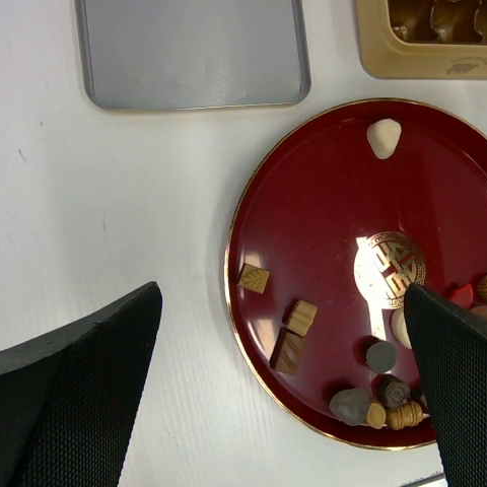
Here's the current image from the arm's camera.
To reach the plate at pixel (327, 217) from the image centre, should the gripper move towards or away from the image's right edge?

towards

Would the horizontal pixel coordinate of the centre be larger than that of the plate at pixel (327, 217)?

no

